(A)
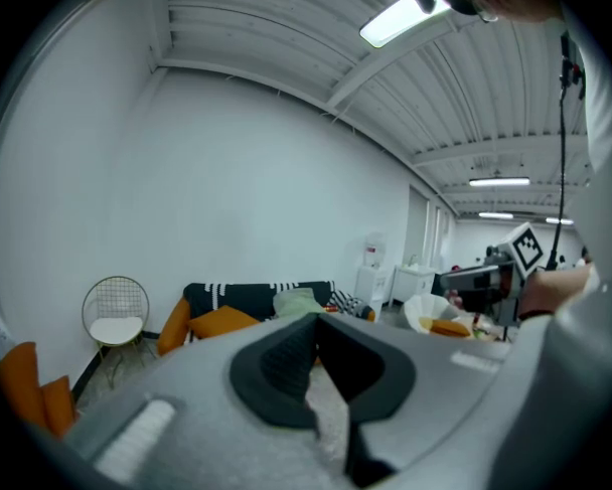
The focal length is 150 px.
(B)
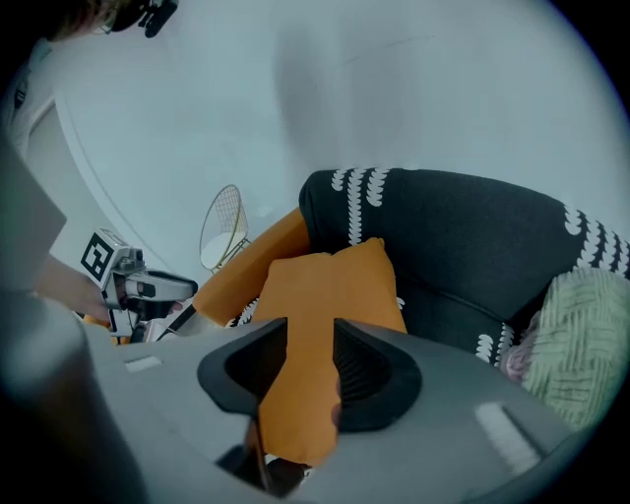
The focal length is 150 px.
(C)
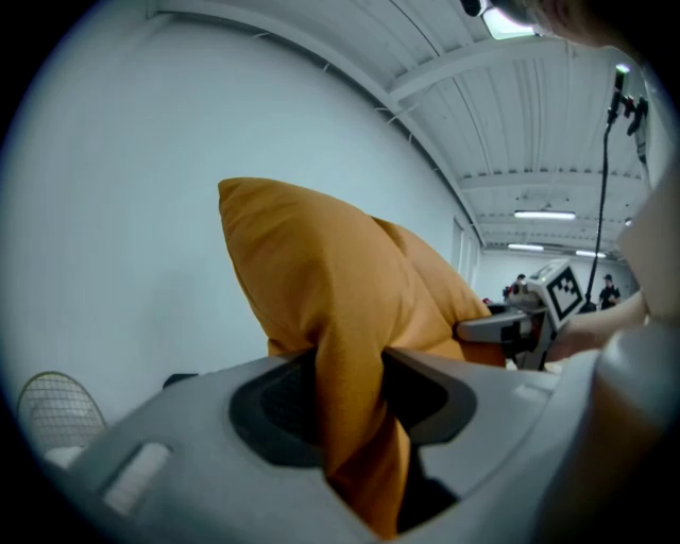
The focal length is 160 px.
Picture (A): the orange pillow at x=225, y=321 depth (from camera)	1.03 m
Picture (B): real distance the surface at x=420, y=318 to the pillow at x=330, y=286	0.30 m
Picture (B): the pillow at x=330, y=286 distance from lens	0.32 m
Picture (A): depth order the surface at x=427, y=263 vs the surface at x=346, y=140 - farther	The surface at x=427, y=263
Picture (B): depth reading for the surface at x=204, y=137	0.88 m
